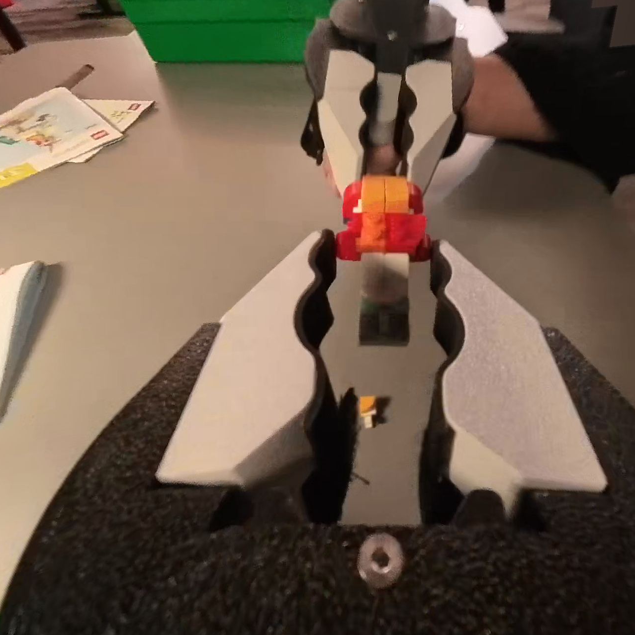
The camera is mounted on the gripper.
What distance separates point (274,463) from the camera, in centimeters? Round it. Maybe 7 cm.
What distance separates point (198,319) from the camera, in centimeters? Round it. Maybe 27 cm.
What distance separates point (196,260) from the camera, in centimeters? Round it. Maybe 30 cm.
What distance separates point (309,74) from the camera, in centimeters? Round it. Maybe 20 cm.
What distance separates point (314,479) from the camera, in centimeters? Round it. Maybe 19 cm.
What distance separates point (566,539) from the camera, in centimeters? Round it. Maybe 5 cm.
